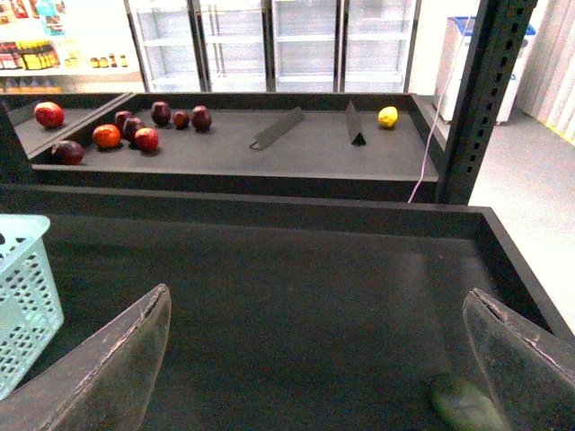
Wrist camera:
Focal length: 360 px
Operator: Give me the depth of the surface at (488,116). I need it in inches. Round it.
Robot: Close to 25 inches.
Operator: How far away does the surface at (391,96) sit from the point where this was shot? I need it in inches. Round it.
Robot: Approximately 56 inches.
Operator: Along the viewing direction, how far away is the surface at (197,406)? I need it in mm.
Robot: Maybe 476 millimetres.
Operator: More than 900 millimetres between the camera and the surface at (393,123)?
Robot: Yes
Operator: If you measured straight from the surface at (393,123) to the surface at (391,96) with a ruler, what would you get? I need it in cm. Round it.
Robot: Straight line: 20 centimetres.
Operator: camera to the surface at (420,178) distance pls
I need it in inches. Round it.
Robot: That's 33 inches.
